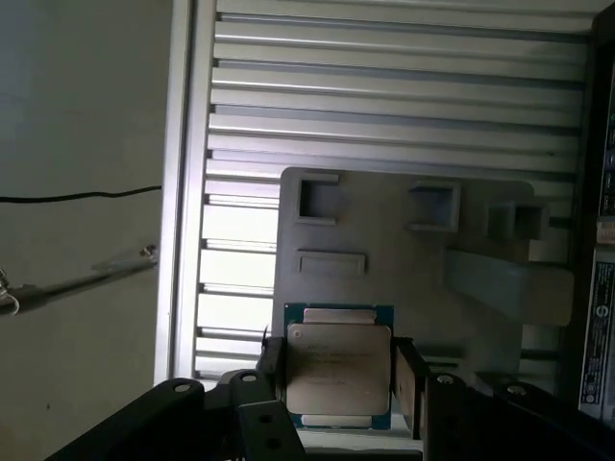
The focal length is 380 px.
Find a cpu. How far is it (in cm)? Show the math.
Pixel: (338, 373)
Opposite edges: (336, 428), (339, 306)
Span in pixels = sqrt((339 - 336)^2 + (428 - 306)^2) = 122 px
Real span: about 5.0 cm
Distance = focal length * real span / span in pixels = 380 * 5.0 / 122 = 15.6 cm
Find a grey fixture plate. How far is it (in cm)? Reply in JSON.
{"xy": [384, 279], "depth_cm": 32.7}
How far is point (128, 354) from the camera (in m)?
1.176
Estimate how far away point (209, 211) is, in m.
0.335
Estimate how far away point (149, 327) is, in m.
1.170
